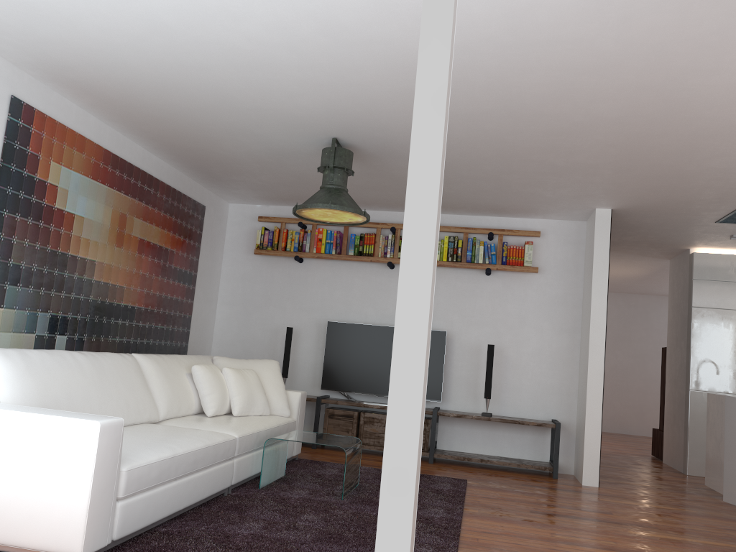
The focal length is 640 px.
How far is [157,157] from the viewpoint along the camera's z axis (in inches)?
220

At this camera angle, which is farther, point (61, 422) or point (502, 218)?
point (502, 218)

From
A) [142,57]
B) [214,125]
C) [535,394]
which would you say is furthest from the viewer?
[535,394]

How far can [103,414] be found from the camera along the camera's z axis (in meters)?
3.50

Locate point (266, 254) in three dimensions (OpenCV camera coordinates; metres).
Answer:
(-1.09, -0.24, 6.86)

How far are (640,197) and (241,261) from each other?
4.09 metres

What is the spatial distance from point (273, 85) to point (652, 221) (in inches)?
163

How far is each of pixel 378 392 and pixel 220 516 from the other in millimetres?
3076

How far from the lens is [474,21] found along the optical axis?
290cm

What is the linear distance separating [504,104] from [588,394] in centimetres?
308

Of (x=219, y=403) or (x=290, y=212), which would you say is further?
(x=290, y=212)

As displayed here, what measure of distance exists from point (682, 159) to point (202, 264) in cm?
452

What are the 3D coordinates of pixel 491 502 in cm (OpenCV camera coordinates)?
(88, 162, 457)

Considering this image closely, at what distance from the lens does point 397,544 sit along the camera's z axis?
1.57 meters

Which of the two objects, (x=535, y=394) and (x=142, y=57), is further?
(x=535, y=394)

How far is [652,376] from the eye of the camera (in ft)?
37.2

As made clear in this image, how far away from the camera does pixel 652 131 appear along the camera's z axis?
13.1 ft

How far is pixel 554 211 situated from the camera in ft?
20.3

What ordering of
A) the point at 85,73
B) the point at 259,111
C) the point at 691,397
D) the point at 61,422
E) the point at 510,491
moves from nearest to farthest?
1. the point at 61,422
2. the point at 85,73
3. the point at 259,111
4. the point at 510,491
5. the point at 691,397

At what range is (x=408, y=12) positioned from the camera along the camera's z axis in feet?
9.45

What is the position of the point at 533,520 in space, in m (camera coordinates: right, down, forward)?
(1.07, 1.58, 4.13)

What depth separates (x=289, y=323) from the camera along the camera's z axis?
6.86 meters

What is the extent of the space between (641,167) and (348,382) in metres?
3.40
